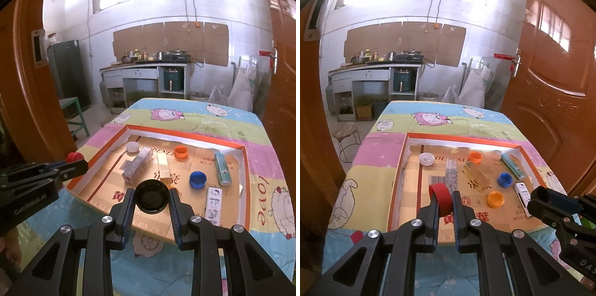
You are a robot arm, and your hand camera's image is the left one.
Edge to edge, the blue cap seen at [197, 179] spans 3 centimeters.
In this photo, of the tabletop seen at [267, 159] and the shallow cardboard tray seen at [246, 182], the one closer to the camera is the shallow cardboard tray.
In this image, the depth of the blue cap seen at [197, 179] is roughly 23 centimeters.
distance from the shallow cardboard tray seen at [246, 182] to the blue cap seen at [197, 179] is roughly 9 centimeters
